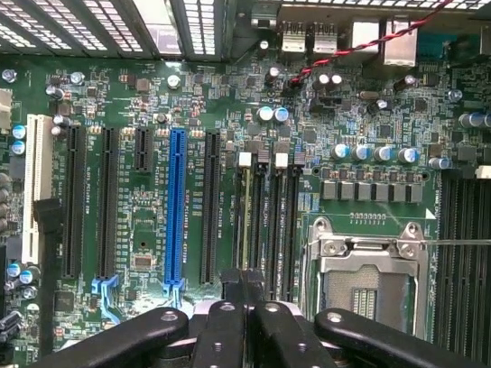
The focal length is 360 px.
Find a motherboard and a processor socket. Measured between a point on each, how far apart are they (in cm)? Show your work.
Motherboard: pixel (189, 172), depth ≈ 21.6 cm
Processor socket: pixel (369, 276), depth ≈ 21.3 cm
Gap across the image ≈ 12.6 cm
Depth gap = 21.6 − 21.3 = 0.3 cm
Total distance = √(gap across the image² + depth gap²) = √(12.6² + 0.3²) = 12.6 cm
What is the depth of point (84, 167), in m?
0.216
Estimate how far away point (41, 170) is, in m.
0.204
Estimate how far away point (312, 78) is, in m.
0.215
